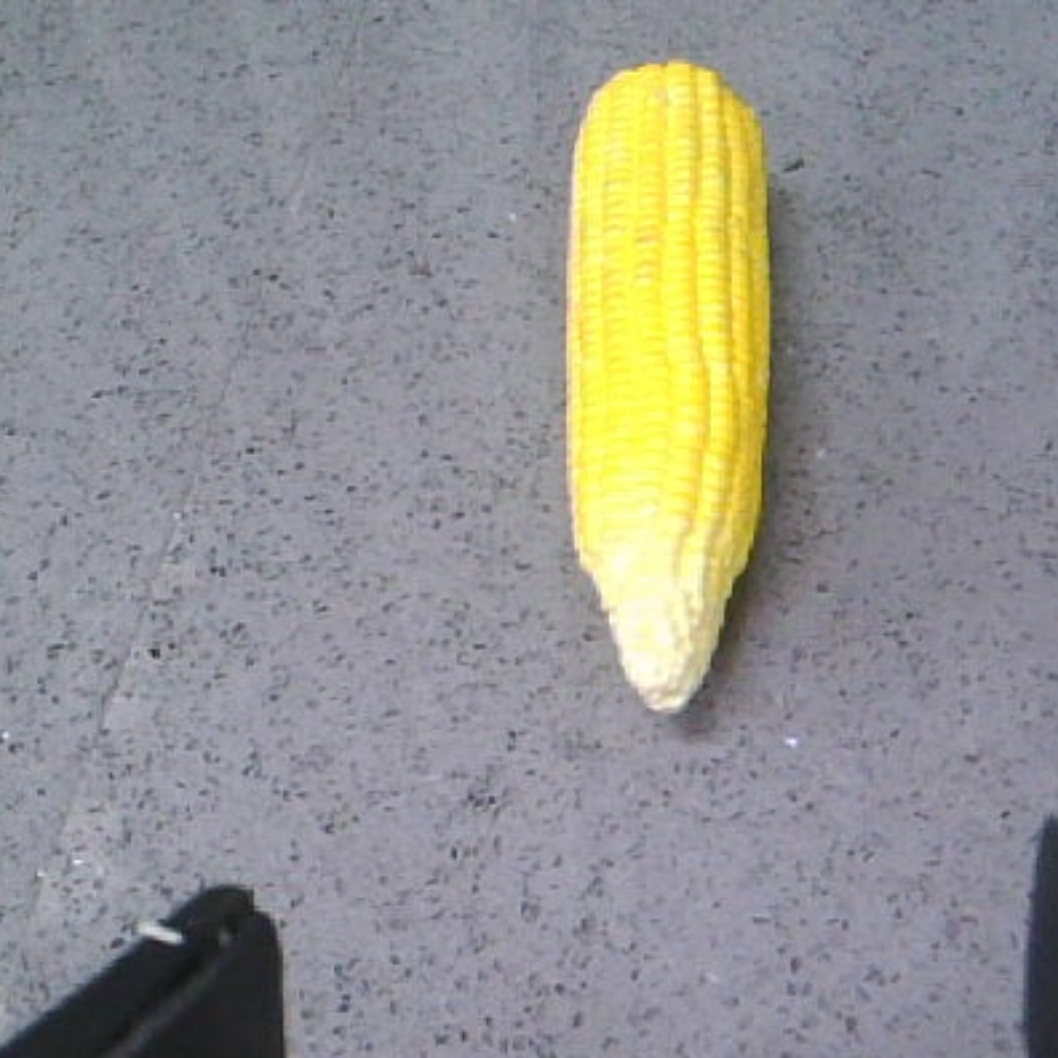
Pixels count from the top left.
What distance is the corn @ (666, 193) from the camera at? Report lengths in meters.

Around 0.315 meters.

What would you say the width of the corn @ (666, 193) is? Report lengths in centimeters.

Around 4.4 centimeters across.

